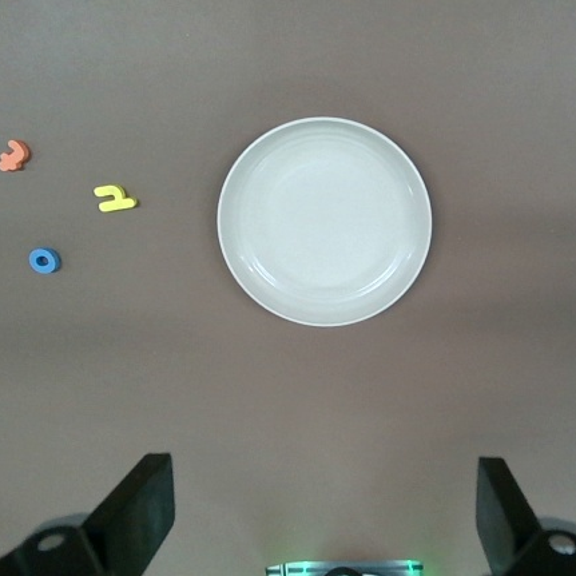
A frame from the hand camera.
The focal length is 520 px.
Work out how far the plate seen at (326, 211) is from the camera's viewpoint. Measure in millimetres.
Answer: ~496 millimetres.
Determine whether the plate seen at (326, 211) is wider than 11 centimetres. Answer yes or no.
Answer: Yes.
